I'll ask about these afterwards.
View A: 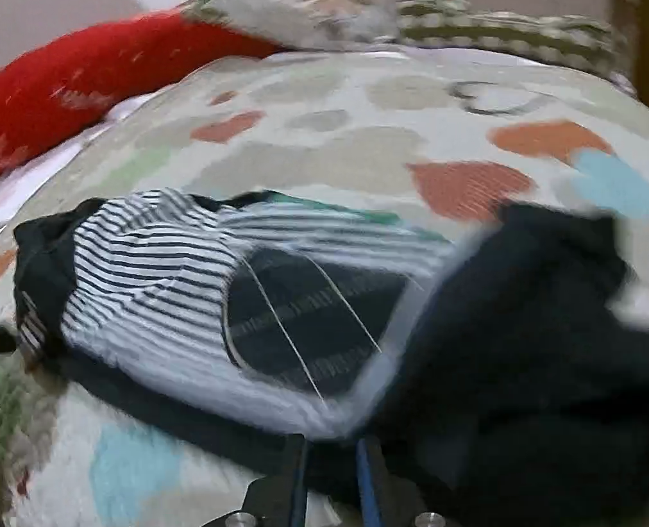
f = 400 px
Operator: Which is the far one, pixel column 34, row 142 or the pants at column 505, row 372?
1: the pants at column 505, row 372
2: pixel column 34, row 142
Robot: 2
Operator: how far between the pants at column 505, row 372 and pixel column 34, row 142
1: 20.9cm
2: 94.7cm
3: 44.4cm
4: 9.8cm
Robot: 2
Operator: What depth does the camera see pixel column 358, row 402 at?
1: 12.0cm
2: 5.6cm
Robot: 1
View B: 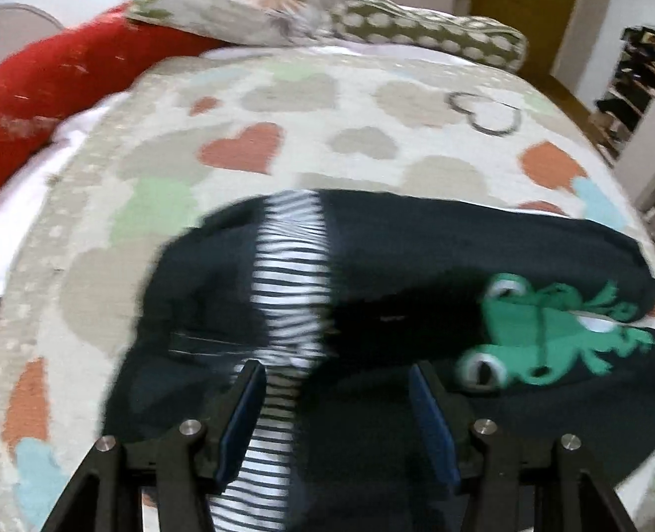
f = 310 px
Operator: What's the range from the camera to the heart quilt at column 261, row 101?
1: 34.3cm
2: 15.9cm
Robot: 1
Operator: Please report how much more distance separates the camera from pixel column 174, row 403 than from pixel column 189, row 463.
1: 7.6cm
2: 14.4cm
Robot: 1
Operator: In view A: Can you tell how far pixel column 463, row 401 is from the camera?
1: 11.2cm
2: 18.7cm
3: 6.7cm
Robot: 1
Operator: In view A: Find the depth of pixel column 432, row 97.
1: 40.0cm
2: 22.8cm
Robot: 1
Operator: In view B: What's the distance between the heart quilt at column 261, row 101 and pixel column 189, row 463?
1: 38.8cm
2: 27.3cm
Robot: 1
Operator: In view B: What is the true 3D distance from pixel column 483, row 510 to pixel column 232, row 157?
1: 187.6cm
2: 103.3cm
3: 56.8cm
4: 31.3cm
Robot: 4
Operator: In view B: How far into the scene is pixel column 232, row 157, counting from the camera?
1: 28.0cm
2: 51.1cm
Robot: 1
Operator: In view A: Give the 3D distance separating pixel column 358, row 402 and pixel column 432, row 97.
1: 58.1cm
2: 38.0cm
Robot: 2
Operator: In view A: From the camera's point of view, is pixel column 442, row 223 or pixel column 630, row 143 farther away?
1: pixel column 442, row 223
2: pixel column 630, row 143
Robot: 2
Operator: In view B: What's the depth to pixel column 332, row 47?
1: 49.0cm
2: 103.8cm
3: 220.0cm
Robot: 1
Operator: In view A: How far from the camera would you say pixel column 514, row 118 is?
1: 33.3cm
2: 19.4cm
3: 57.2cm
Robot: 1
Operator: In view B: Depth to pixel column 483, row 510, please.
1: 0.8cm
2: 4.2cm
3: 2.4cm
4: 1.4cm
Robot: 2
